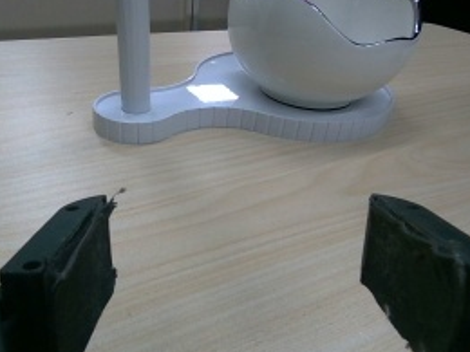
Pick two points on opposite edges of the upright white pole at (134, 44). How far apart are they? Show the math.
Real span ≈ 1.9 cm
Opposite edges: (118, 44), (149, 44)
Apparent span = 149 - 118 = 31 px
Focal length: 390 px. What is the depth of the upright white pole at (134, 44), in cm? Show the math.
Distance = focal length × real span / apparent span = 390 × 1.9 / 31 = 23.9 cm
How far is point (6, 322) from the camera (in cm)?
6.5
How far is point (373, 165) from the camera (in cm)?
26.6
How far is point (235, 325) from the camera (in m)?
0.15
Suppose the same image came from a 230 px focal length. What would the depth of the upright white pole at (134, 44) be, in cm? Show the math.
Distance = focal length × real span / apparent span = 230 × 1.9 / 31 = 14.1 cm
